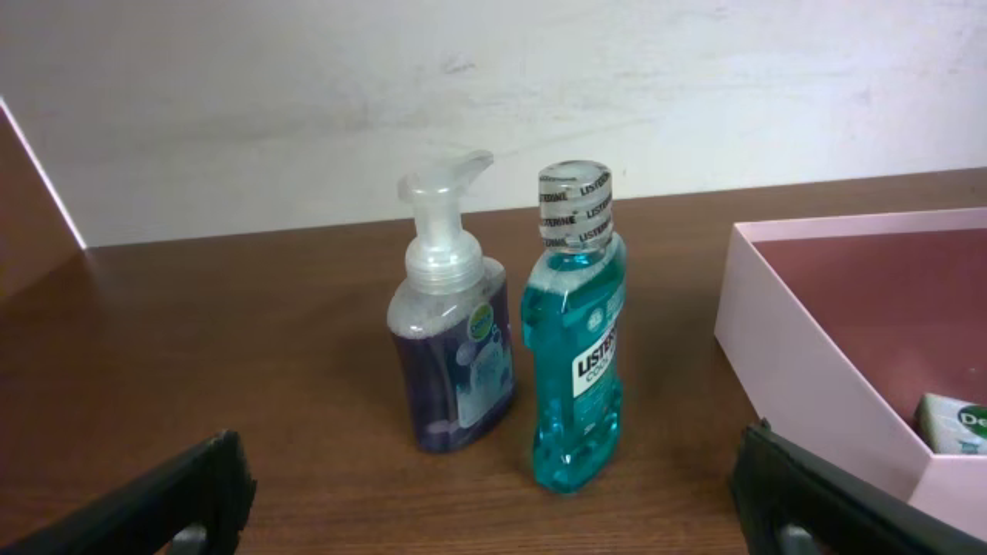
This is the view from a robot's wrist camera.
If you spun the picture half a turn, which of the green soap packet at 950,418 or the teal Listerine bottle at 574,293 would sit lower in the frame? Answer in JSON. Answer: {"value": "the teal Listerine bottle"}
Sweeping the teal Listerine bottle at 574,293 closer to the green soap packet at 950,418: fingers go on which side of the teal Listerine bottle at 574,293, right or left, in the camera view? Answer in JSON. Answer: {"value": "left"}
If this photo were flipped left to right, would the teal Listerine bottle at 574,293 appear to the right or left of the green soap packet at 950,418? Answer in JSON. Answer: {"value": "right"}
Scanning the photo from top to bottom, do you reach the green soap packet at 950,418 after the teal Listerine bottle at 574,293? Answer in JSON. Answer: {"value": "yes"}
